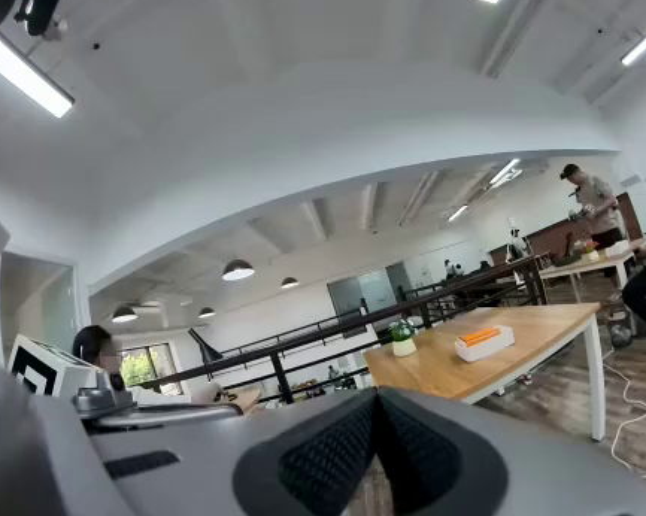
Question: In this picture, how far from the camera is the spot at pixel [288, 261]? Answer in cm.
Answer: 737 cm

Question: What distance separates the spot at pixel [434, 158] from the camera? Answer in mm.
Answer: 1940 mm

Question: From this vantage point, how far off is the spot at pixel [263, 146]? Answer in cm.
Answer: 216 cm

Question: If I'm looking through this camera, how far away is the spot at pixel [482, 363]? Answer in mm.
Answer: 620 mm

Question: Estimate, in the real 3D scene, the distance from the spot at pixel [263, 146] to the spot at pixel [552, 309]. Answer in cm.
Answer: 261 cm

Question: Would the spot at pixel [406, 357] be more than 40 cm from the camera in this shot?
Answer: Yes

